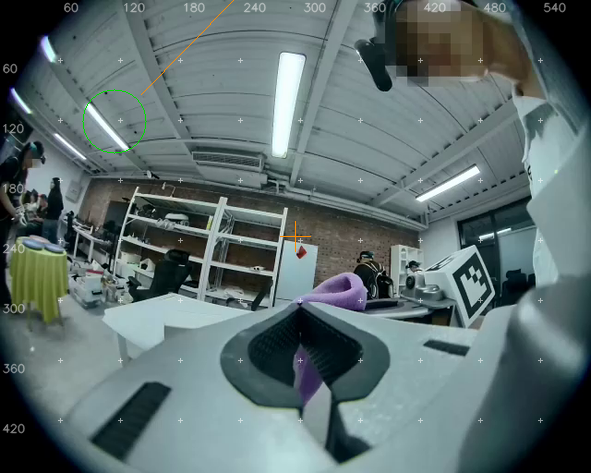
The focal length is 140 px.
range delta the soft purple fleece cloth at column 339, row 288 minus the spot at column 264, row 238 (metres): -2.44
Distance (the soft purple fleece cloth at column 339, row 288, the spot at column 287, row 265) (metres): 1.87
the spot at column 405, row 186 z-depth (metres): 2.04
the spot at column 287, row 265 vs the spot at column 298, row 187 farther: spot at column 298, row 187
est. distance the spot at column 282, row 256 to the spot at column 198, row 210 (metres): 1.81
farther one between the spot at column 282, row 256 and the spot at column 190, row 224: spot at column 190, row 224
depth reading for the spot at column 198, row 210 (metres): 2.27
